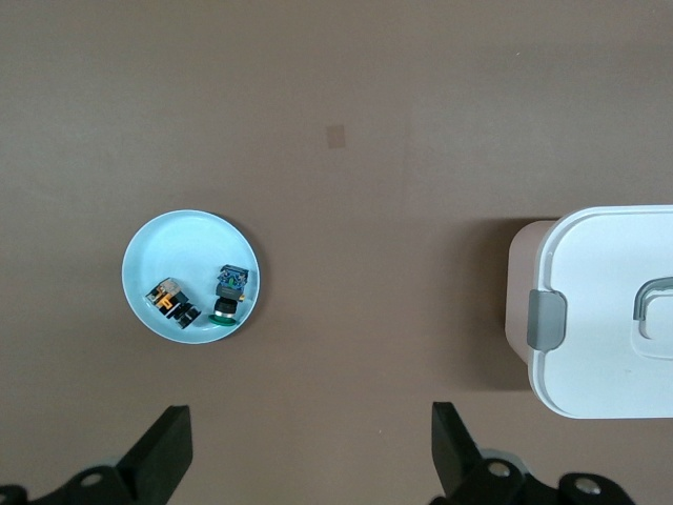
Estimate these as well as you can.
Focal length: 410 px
To pick up the light blue plate seen at column 185, row 246, how wide is it across? Roughly is fine.
For the light blue plate seen at column 185, row 246, the width is 182 millimeters.
